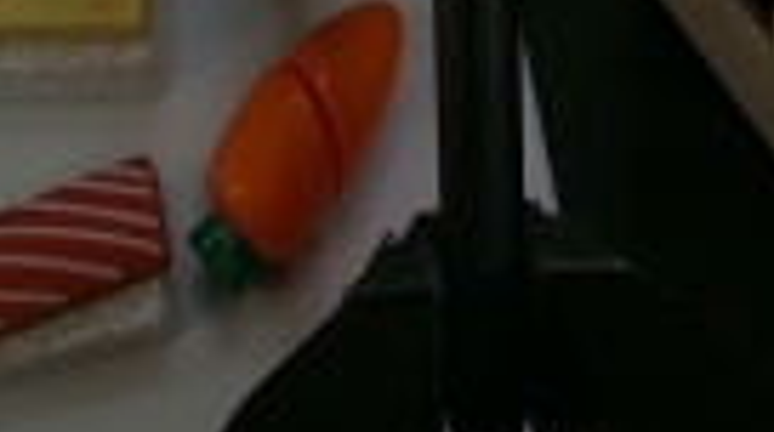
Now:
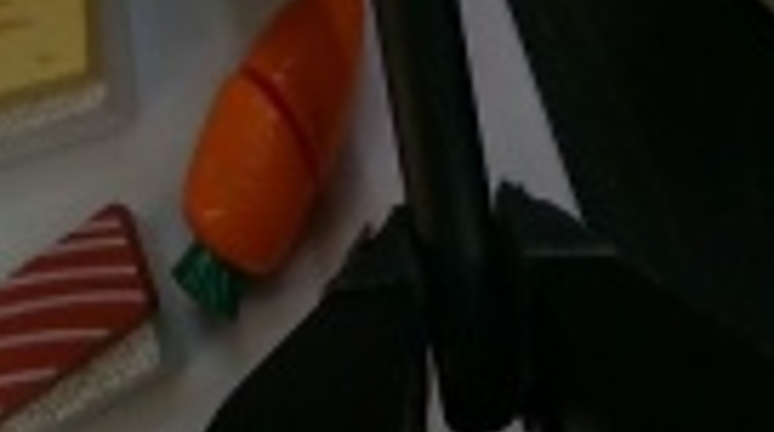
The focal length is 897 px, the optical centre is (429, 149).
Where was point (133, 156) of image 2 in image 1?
[159, 123]
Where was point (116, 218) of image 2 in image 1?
[144, 170]
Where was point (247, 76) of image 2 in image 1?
[289, 70]
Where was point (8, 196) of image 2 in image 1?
[31, 129]
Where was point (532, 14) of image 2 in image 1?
[551, 90]
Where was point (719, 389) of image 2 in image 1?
on the gripper
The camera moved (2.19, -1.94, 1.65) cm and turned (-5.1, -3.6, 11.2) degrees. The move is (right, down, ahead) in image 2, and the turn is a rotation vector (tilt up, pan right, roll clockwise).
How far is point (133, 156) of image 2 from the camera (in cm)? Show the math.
Match in image 1: (159, 123)
Lens distortion: small
Corrected for the turn = (159, 123) rotated by (5.1, 3.6, -11.2) degrees = (211, 91)
Shift in x = 211 − 133 = 78 px
Pixels from centre = 211 − 429 = -218 px
Depth = (focal length × move right − pixels from centre × move ahead) / shift = (897 × 2.19 − (-218) × 1.65) / 78 = (1964.43 − (-359.7)) / 78 = 2324.13 / 78 = 29.8 cm
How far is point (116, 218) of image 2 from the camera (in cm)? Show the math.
Match in image 1: (144, 170)
Lens distortion: small, but non-square pixels can throw off triangulation
Depth ≈ 25.9 cm
